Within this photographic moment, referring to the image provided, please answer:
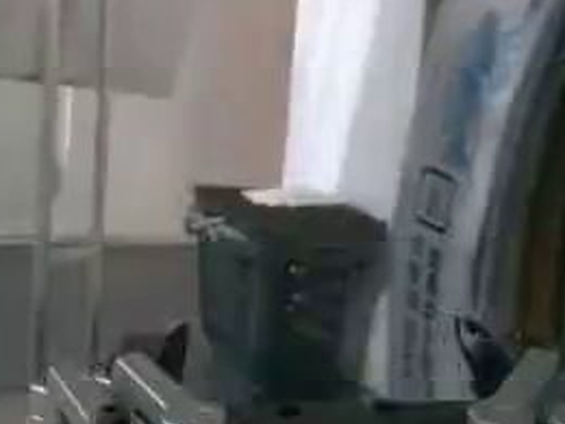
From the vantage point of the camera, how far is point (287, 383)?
5.397 feet

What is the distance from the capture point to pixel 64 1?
132.5 centimetres

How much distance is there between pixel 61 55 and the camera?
135.0 cm

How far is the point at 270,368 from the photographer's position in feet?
5.249
